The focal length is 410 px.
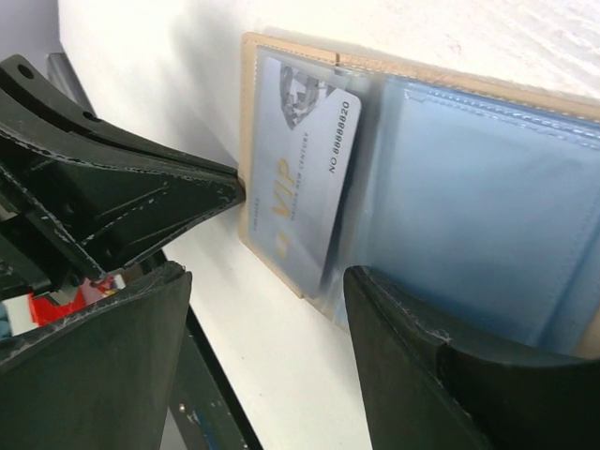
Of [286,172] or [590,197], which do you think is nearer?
[590,197]

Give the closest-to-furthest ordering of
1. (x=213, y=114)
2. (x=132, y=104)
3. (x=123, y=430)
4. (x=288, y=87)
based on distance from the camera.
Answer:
(x=123, y=430) < (x=288, y=87) < (x=213, y=114) < (x=132, y=104)

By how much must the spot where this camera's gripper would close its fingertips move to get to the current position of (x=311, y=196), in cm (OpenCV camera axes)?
(1.7, -2.9, 1.3)

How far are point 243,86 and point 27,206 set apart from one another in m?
0.111

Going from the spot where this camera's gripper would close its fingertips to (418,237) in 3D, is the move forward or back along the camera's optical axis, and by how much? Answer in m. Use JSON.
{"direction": "back", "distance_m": 0.020}

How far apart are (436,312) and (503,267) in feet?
0.092

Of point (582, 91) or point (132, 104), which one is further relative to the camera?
point (132, 104)

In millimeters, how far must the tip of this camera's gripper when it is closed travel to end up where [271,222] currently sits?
46

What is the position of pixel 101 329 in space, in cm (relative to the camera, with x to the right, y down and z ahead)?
(-4.2, 2.2, 8.2)

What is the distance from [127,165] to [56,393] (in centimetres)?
13.8

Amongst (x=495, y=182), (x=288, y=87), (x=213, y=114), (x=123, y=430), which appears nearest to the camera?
(x=123, y=430)

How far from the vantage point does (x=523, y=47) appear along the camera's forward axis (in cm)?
10.1

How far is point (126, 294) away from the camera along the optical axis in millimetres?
105

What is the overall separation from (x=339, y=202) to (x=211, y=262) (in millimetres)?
132

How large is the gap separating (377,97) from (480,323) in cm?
7.6

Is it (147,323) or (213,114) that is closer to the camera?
(147,323)

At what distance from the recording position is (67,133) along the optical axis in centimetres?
17.4

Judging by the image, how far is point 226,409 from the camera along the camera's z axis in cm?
29.4

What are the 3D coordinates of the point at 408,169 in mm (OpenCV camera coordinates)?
(33, -17, 127)

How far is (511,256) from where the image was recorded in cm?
11.0

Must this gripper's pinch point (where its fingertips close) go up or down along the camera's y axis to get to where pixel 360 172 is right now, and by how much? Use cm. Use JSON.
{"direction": "up", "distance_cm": 3.6}

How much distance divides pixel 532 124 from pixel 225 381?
0.265 m

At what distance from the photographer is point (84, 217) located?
0.606 ft

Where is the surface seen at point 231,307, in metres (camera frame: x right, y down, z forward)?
(-0.044, 0.052, 0.253)

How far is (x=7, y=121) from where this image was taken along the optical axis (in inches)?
6.03

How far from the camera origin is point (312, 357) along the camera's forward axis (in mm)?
196

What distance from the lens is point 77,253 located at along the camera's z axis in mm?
184
